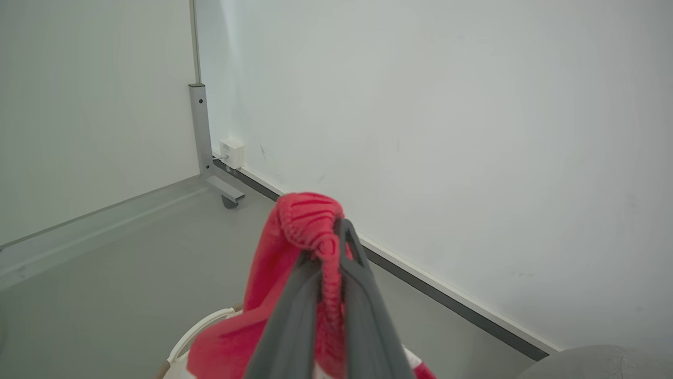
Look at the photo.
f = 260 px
[request] Q: distance between the surface at <138, 132> and the surface at <497, 130>? Answer in cm.
[reply] 86.3
[request] Q: distance between the surface at <362, 118> and the surface at <100, 300>? Answer in cm.
[reply] 75.7
[request] Q: distance between the surface at <346, 198> and the surface at <412, 253>? Answer in cm.
[reply] 24.8
[request] From the viewpoint of this shot, is the surface at <100, 300> under 40 cm away? (Y/N)
[reply] N.
[request] Looking at this photo, what's the depth of the surface at <346, 198>? Answer in cm.
[reply] 77.9
